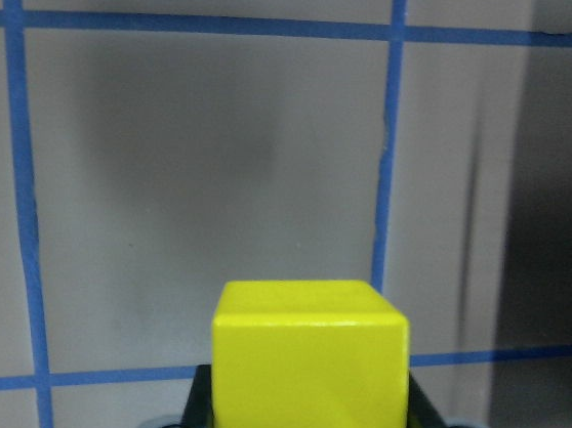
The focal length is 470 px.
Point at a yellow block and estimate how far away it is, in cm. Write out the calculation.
Pixel: (310, 381)
Endpoints: (212, 381), (407, 381)
Size in the image = 407 − 212 = 195 px
True size ≈ 5.2 cm
Depth = focal length × true size / size in the image = 470 × 5.2 / 195 = 12.5 cm
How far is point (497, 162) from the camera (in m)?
0.35
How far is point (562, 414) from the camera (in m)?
0.40
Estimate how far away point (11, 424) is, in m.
0.33
